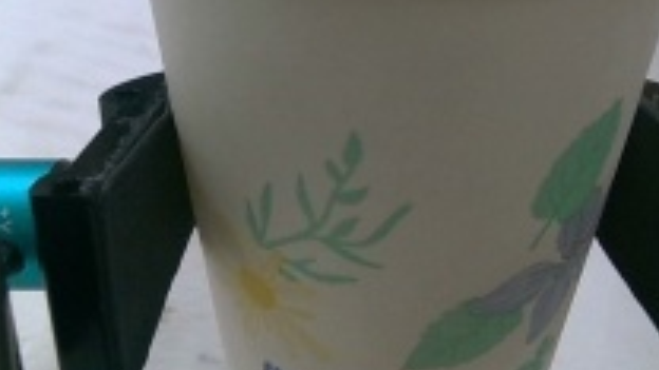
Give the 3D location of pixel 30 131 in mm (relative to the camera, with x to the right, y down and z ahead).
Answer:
(-96, -17, 219)

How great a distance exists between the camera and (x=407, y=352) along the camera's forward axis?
0.270 ft

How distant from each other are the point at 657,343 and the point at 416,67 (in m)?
0.15

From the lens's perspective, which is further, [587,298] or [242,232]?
[587,298]

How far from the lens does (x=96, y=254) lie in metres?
0.07

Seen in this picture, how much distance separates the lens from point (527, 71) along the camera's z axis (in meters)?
0.06

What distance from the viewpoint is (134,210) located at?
78 mm

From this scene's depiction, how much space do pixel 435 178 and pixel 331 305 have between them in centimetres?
2.1

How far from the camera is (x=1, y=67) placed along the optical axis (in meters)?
0.24

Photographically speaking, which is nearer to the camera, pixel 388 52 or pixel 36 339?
pixel 388 52

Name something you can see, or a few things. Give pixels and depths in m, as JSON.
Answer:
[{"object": "cup", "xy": [416, 147], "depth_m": 0.065}]

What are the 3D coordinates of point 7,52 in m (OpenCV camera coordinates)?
(-0.116, -0.048, 0.244)

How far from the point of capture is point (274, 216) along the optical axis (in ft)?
0.24

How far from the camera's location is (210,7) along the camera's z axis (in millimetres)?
64

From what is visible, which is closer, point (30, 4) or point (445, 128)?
point (445, 128)

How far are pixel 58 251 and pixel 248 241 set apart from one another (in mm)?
20

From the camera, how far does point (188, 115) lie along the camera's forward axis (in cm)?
7.7

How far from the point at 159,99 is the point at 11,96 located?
164 millimetres
